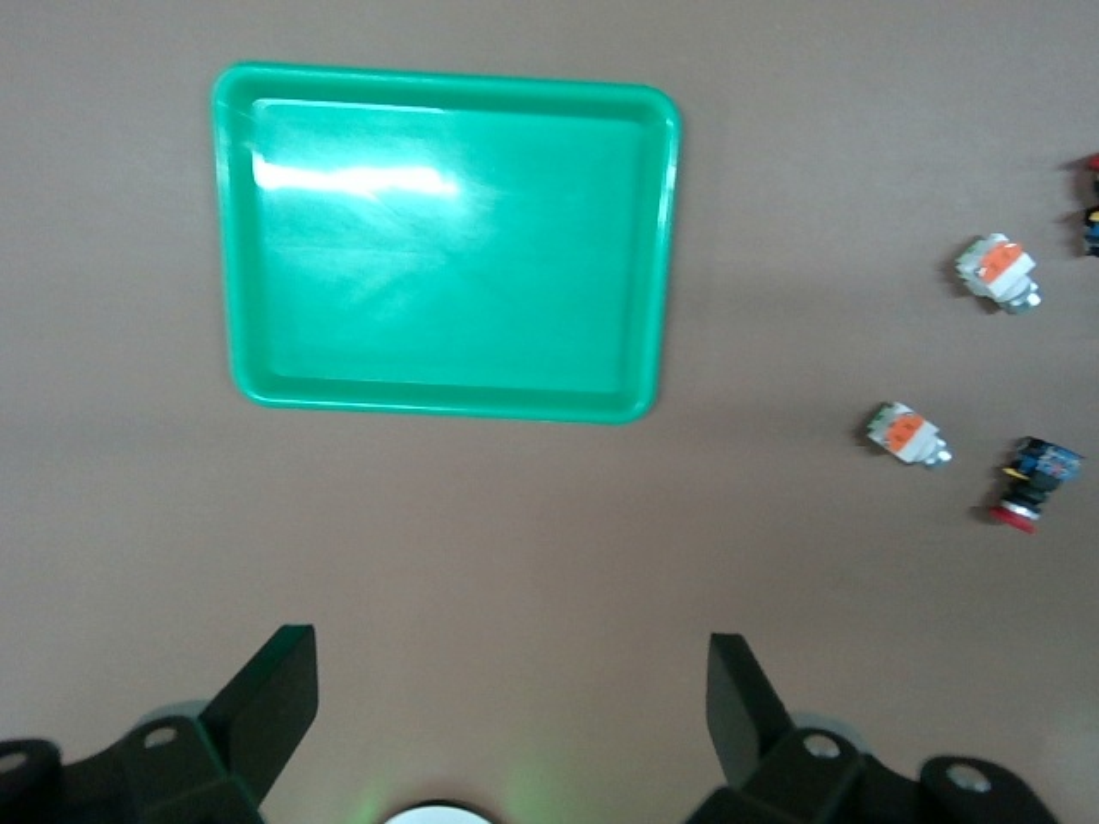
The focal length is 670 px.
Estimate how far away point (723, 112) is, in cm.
50.1
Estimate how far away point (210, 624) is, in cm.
61.4
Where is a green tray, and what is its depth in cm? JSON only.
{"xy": [449, 241], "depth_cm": 52.3}
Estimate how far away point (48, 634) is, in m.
0.613
